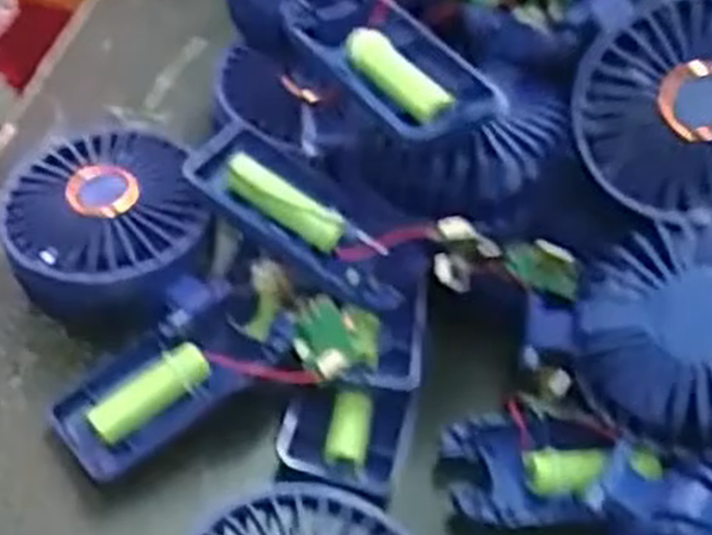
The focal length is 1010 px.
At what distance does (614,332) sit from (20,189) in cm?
23.6

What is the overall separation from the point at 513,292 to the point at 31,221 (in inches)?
7.69

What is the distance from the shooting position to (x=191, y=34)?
548mm

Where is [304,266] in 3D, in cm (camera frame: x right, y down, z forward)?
(-2.0, 0.0, 38.6)

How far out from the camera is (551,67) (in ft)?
1.417

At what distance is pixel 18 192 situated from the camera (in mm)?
405

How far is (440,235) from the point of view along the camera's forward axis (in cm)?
38.7

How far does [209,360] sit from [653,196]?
0.180 metres

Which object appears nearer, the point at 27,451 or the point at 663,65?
the point at 27,451

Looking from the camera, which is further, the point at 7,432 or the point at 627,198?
the point at 627,198

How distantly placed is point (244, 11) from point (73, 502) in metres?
0.248

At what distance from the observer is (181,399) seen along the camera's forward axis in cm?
37.6

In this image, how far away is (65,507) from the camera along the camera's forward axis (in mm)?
360

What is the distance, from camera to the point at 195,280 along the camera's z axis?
39.5 cm

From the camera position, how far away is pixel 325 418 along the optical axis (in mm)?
396

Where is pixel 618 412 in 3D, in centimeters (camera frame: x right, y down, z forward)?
(9.7, 5.5, 39.6)

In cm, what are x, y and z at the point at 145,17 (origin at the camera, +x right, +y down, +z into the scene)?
(-11.3, -13.3, 54.5)

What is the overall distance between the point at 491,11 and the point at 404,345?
0.142 meters

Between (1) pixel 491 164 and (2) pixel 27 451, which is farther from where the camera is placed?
(1) pixel 491 164

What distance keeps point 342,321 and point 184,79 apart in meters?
0.204

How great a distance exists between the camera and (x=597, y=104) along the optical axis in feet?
1.379
